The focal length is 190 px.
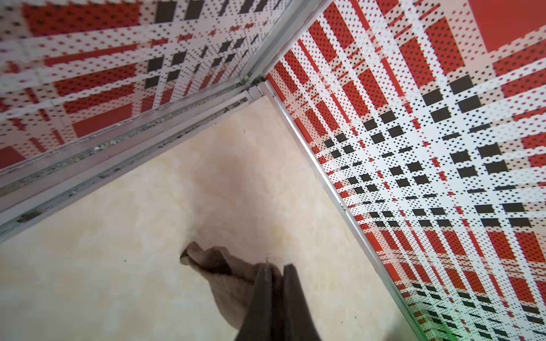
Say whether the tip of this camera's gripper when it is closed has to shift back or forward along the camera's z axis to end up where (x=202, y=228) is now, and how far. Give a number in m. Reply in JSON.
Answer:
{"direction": "forward", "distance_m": 0.173}

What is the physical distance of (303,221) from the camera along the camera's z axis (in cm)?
38.7

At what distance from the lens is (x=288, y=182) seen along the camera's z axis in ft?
1.277

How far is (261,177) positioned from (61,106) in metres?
0.256

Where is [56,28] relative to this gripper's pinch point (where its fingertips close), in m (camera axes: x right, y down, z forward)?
(-0.146, -0.137, 0.031)

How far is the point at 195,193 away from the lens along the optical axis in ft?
0.900

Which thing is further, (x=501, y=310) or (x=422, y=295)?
(x=422, y=295)

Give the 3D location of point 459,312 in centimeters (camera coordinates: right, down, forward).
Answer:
(49.5, 36.3, 51.5)

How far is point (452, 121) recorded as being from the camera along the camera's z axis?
0.993 feet

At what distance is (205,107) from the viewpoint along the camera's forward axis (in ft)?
1.130

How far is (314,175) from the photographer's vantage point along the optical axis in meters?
0.441

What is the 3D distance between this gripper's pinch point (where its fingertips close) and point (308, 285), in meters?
0.307

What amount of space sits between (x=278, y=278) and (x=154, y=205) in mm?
218

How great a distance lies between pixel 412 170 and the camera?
38.4 cm

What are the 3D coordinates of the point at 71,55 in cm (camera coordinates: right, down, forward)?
(-15.9, -8.2, 14.8)

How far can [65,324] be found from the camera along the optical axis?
6.94 inches

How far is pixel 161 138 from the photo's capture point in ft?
0.919

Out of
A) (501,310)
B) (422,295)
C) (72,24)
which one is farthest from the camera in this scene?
(422,295)

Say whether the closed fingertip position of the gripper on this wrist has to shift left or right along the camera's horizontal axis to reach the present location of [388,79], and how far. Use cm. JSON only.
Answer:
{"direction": "right", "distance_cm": 18.9}

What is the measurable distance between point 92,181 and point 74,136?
0.068m

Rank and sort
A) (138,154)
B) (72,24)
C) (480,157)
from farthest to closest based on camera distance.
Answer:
(480,157)
(138,154)
(72,24)

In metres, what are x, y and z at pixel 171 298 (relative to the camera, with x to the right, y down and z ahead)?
(-0.124, 0.145, 0.228)

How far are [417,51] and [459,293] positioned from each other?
561 mm

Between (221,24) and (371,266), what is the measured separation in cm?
57.0

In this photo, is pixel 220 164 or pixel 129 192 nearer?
pixel 129 192

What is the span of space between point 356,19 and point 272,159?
0.253 m

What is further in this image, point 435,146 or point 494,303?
point 494,303
